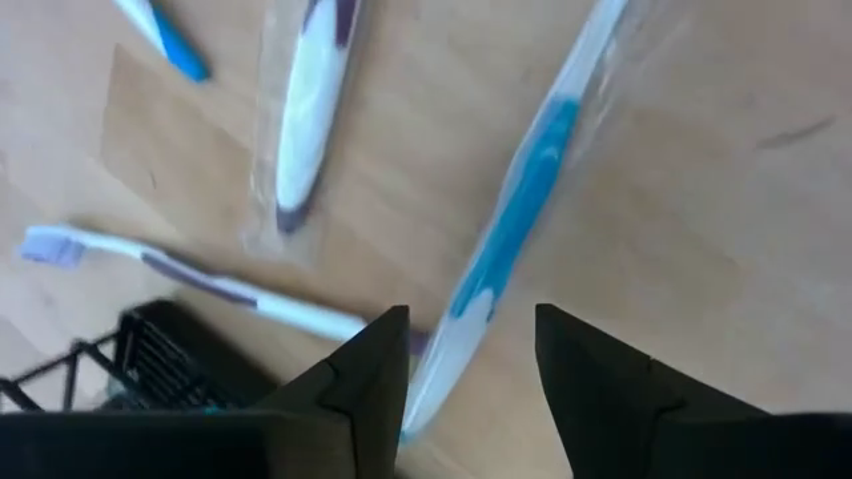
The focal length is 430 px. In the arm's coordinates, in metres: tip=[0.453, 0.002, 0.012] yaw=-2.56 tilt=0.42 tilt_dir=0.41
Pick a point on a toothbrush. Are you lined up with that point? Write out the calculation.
Toothbrush: pixel (539, 155)
Where the gripper would land: (479, 305)
Offset right in the picture ≈ 0.013 m
Offset up in the picture ≈ 0.040 m
Picture right, in the arm's axes = (cos(yaw), sin(yaw)) = (cos(-2.56), sin(-2.56)) = (-0.836, -0.549)
Picture up, in the arm's axes = (-sin(yaw), cos(yaw)) = (0.549, -0.836)
Move = offset right × picture right + offset up × picture up = 0.013 × (-0.836, -0.549) + 0.040 × (0.549, -0.836) = (0.011, -0.041) m
Goal = tip + move = (0.453, 0.002) + (0.011, -0.041) = (0.464, -0.039) m
Length of the move = √(0.011² + (-0.041)²) = 0.042 m
Lined up (within 0.02 m)? 0.042 ≥ 0.02, so no
